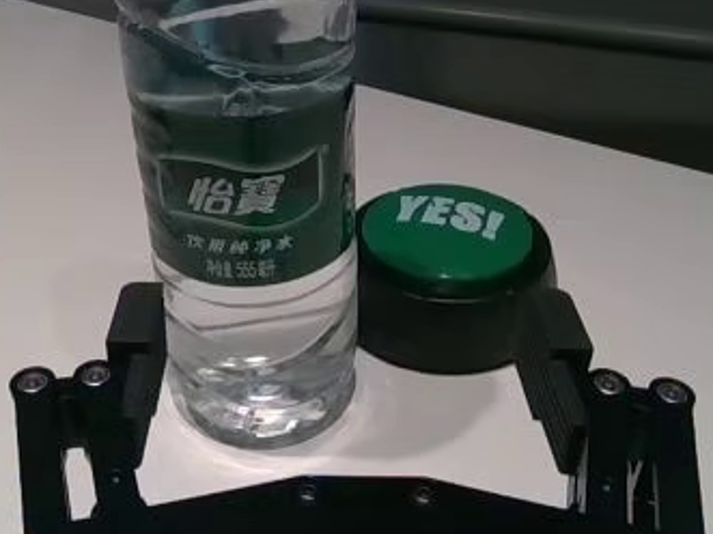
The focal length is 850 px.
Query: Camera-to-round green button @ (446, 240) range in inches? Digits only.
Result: 12.2
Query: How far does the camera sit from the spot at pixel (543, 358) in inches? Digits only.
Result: 6.4
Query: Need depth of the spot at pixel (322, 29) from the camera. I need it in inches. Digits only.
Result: 8.1
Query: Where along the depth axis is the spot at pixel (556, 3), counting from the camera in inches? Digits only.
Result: 31.6
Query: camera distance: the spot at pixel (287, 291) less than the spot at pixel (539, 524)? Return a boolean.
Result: false
